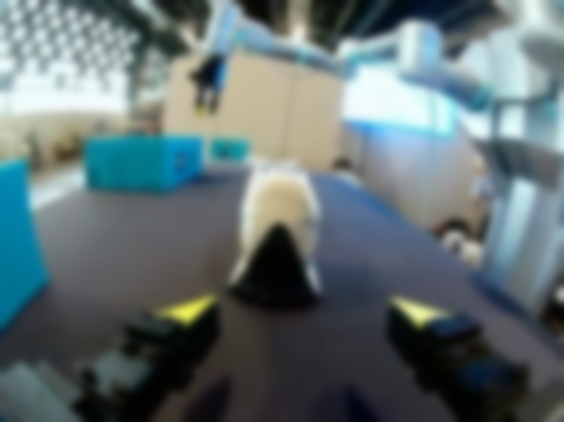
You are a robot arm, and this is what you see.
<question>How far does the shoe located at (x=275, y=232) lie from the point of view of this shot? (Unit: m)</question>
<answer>0.200m</answer>
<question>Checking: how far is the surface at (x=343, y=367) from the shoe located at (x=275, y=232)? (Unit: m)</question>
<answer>0.126m</answer>
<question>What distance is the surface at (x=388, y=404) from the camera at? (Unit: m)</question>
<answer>0.113m</answer>
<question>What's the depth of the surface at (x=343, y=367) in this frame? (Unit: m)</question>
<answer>0.151m</answer>
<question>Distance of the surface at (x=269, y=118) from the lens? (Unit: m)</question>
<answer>2.361m</answer>
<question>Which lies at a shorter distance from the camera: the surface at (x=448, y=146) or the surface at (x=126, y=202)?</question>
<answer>The surface at (x=126, y=202)</answer>
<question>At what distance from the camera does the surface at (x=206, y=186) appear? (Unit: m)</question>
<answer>0.671m</answer>
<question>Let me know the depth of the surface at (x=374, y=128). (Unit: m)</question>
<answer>2.216m</answer>
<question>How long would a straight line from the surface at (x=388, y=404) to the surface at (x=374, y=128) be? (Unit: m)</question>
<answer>2.488m</answer>
